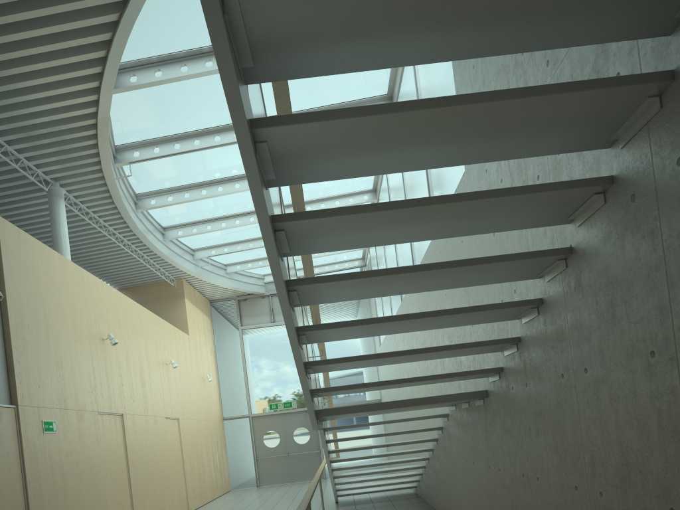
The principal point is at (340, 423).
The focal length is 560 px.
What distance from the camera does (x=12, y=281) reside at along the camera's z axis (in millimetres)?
6187

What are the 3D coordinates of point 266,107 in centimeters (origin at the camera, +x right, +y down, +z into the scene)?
(-103, -444, 791)

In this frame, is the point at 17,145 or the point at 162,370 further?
the point at 162,370

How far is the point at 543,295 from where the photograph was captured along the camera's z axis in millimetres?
3420

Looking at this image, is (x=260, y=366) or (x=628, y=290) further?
(x=260, y=366)

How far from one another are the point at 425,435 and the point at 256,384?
29.2ft

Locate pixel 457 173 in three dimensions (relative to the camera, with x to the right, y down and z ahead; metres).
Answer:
(1.08, -2.32, 5.22)

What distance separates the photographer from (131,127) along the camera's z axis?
306 inches

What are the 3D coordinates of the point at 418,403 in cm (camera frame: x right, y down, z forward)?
(68, -18, 493)

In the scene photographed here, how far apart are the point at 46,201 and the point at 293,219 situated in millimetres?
7771

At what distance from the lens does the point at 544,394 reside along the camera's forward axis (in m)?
3.59

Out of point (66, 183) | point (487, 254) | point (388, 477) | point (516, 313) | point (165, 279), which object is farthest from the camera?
point (165, 279)

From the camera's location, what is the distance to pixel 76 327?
7628mm

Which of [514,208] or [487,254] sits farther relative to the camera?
[487,254]

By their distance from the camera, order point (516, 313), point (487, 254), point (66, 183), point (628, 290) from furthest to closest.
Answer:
point (66, 183)
point (487, 254)
point (516, 313)
point (628, 290)

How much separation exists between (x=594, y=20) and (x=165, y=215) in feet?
34.3

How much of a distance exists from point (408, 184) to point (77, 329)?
4.97 metres

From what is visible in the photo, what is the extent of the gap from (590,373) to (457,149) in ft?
4.37

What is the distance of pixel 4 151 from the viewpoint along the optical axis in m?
6.88

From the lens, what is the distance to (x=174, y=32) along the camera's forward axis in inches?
241

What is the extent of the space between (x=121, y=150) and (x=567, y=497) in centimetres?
801

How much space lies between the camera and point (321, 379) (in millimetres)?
16767

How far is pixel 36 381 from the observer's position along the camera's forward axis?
21.1 feet
